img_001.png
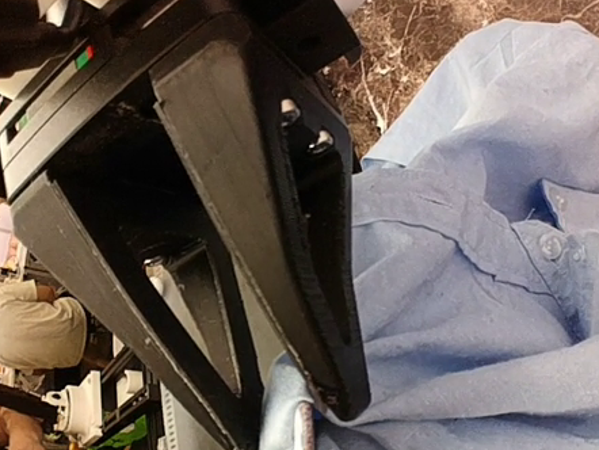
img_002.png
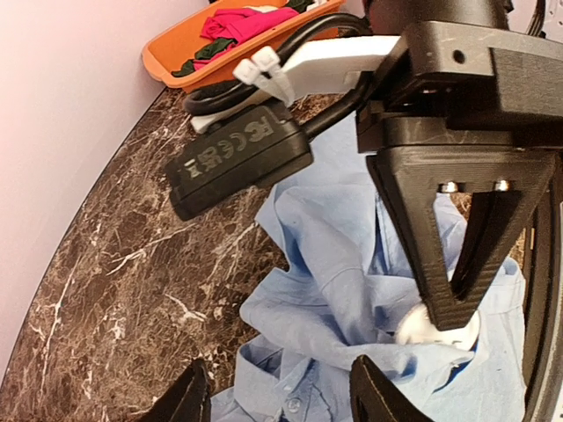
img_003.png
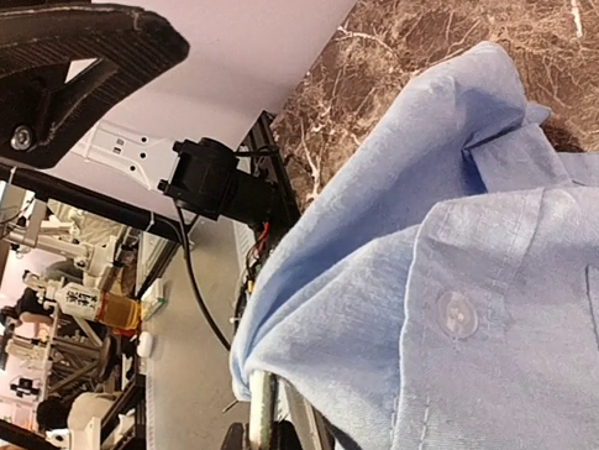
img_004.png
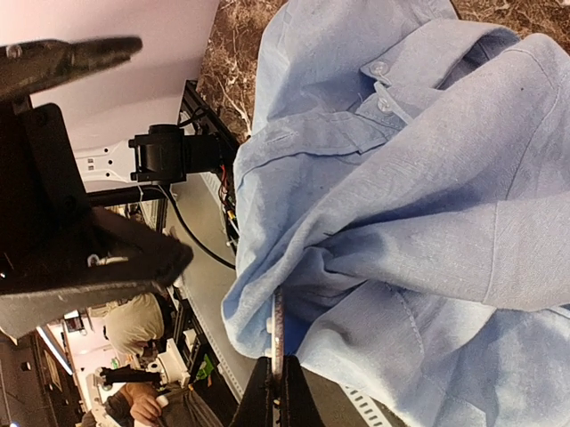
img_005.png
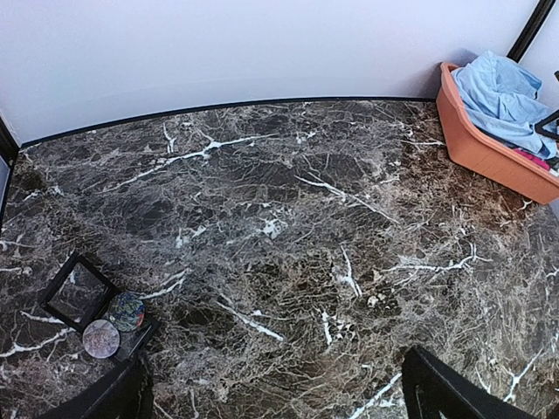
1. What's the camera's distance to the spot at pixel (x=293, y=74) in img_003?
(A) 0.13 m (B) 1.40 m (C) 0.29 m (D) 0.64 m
D
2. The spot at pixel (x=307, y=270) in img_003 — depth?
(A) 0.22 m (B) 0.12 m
B
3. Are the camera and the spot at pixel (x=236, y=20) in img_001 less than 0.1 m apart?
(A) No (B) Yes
B
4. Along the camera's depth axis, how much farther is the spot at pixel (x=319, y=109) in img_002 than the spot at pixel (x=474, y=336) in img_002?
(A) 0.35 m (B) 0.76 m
A
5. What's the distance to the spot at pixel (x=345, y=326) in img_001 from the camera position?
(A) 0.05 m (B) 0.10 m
B
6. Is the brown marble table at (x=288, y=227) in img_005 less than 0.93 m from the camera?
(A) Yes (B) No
A
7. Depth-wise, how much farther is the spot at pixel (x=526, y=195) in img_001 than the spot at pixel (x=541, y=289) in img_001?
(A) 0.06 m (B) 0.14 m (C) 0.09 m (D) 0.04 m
A
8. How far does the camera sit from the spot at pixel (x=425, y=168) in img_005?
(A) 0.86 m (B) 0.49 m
B
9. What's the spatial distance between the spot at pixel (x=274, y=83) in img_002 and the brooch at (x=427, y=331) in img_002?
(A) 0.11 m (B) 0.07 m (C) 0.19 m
A
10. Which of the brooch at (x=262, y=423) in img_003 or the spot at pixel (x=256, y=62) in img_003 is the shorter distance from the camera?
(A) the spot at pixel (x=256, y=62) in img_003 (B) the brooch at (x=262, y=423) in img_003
B
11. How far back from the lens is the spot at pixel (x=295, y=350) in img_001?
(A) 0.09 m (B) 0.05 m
A
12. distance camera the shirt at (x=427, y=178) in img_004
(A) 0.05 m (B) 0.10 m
B
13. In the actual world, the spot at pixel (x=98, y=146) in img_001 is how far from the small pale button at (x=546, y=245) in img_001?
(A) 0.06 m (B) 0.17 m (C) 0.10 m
B
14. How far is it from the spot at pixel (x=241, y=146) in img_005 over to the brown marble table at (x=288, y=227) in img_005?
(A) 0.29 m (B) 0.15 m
B
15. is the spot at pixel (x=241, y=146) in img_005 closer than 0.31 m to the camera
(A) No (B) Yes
A
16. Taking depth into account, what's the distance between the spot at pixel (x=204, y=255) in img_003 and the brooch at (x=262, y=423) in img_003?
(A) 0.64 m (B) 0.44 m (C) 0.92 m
A
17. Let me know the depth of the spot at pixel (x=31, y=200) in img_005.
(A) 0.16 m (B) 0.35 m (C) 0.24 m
B
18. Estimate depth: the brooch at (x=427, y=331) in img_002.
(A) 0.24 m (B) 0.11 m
B
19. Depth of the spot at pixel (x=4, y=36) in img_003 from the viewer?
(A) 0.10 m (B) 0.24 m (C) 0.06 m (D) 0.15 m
C
